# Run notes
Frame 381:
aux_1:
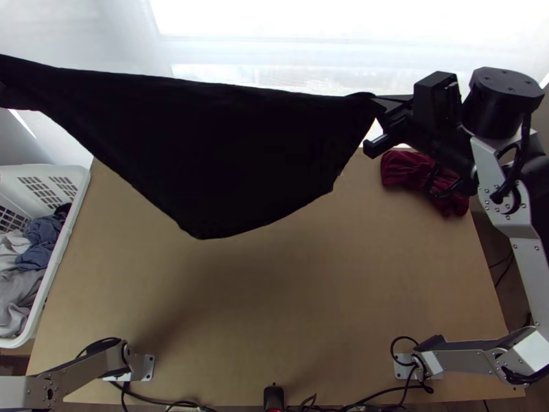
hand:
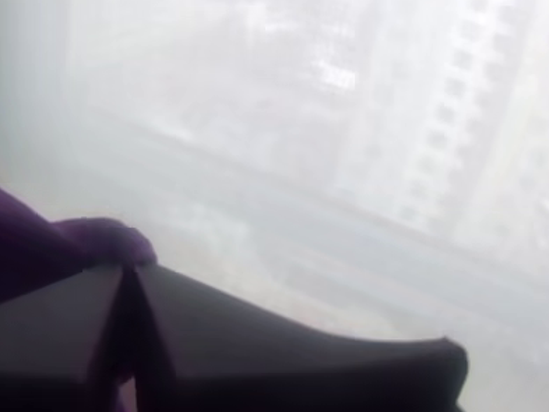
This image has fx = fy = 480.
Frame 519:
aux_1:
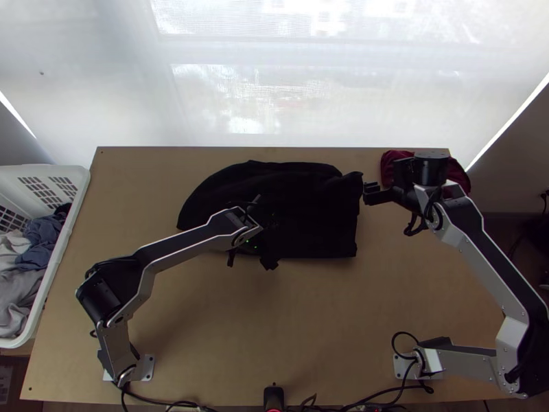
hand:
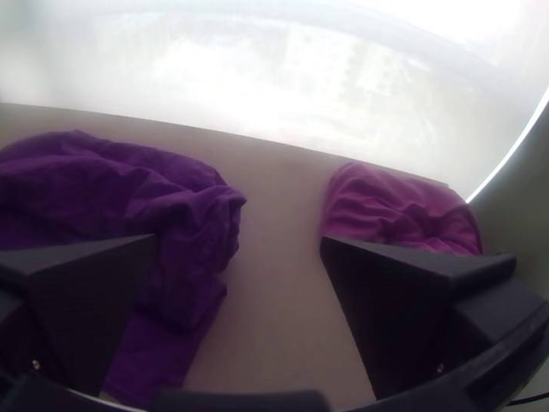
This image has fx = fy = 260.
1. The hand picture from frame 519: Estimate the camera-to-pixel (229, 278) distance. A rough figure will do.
~290 millimetres.
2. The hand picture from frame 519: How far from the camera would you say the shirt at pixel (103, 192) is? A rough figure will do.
~232 millimetres.
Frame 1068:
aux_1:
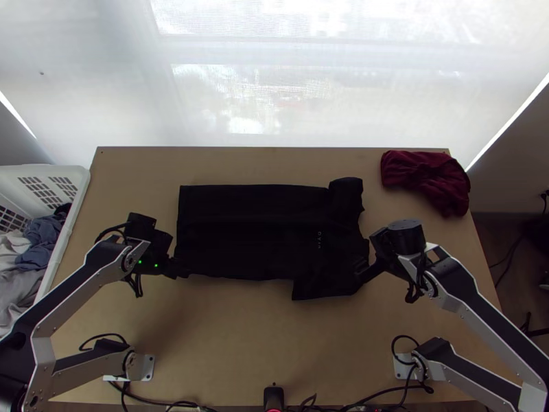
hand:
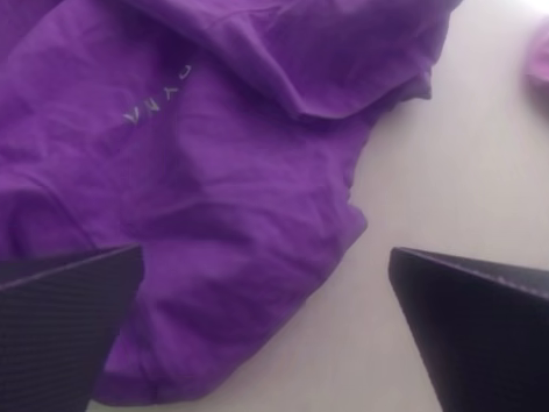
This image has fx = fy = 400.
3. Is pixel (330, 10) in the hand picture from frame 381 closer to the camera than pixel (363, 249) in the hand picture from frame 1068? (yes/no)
No.
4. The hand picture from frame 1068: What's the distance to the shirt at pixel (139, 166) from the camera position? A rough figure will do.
~204 millimetres.
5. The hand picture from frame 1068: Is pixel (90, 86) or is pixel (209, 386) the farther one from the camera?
Pixel (90, 86).
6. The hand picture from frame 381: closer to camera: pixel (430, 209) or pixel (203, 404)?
Pixel (203, 404).
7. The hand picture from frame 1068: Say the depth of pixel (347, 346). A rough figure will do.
~205 millimetres.
